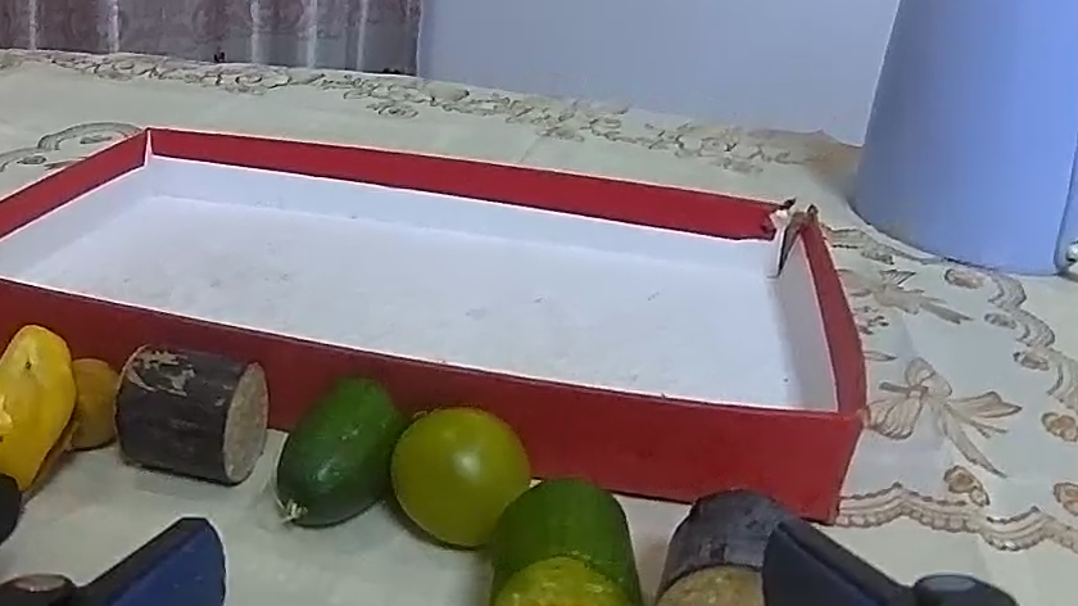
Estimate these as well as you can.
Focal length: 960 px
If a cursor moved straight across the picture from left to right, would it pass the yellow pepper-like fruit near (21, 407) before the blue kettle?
yes

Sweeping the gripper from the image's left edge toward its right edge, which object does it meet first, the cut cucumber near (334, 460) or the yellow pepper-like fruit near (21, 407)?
the yellow pepper-like fruit

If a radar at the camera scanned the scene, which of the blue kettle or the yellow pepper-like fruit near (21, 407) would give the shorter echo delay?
the yellow pepper-like fruit

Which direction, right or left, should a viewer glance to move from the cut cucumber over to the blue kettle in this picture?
right

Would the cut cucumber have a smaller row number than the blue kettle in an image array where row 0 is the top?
no

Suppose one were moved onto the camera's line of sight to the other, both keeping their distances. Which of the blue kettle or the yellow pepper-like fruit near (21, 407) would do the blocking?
the yellow pepper-like fruit

